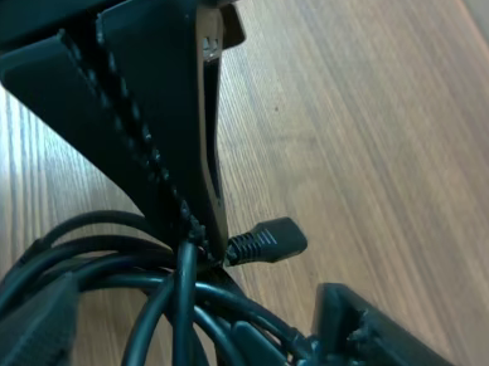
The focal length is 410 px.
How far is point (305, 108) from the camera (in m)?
0.365
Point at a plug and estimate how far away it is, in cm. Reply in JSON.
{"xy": [275, 242], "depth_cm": 14.3}
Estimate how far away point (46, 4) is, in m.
0.088
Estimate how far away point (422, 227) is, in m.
0.349
